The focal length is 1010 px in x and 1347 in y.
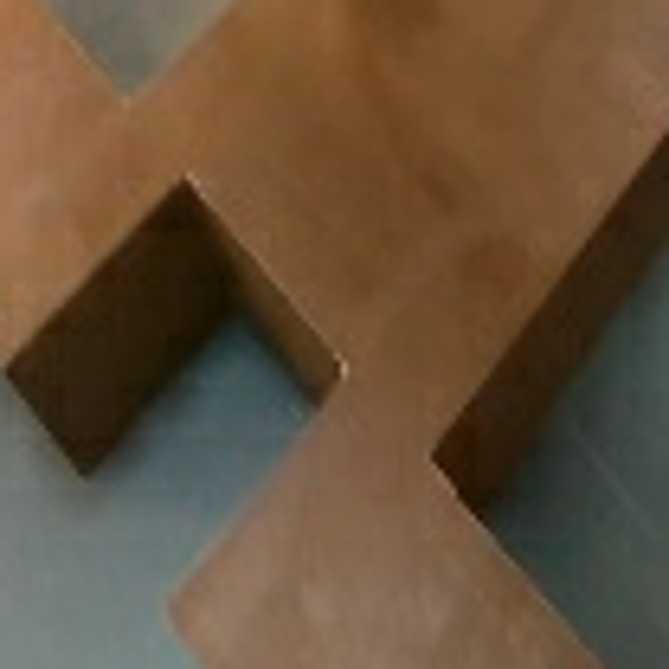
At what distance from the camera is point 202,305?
0.17 meters

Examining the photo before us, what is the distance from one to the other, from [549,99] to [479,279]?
0.080 ft

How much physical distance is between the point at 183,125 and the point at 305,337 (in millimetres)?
30

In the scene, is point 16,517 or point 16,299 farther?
point 16,517

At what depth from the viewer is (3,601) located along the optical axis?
16.2 cm

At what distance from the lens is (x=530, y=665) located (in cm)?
11.5

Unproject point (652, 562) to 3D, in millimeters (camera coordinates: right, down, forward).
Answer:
(47, 25, 146)

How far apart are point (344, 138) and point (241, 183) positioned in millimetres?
15

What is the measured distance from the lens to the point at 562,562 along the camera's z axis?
0.487 feet

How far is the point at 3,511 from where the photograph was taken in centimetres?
16.7

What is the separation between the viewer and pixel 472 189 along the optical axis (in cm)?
13.7

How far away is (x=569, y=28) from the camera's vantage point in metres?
0.14

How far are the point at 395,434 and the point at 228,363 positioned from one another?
4.9 cm

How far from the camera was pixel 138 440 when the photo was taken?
167 mm

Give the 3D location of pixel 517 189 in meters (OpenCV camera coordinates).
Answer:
(0.025, -0.015, 0.136)

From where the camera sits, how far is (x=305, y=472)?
12.7 cm

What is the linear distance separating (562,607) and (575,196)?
1.79 inches

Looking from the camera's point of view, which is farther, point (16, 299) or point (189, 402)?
point (189, 402)

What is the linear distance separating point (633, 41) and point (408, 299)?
0.148 ft

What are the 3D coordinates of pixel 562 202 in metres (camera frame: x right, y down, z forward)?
(0.031, -0.013, 0.134)
